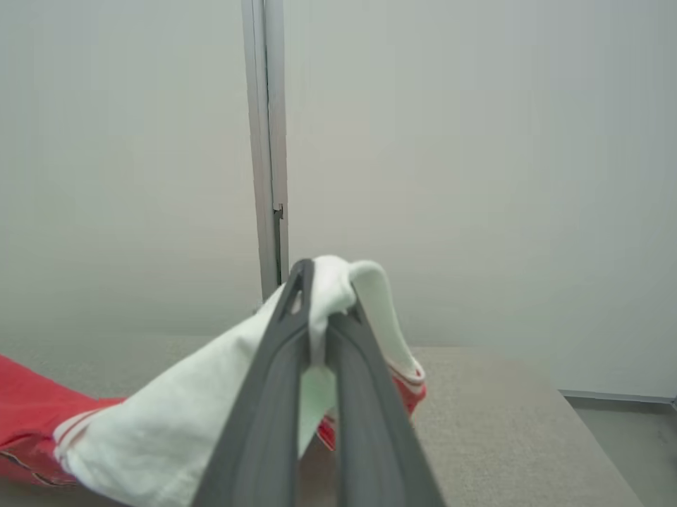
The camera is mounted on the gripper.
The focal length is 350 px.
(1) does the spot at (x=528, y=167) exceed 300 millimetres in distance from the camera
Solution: yes
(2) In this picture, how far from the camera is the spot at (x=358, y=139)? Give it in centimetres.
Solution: About 64.4 centimetres.
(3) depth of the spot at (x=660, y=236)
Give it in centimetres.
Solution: Its depth is about 67.6 centimetres.
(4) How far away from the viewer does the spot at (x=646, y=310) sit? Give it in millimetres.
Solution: Estimated at 738 millimetres.
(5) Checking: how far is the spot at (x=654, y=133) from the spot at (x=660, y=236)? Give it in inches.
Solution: 8.1 inches or so.
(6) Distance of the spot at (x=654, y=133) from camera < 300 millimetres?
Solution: no
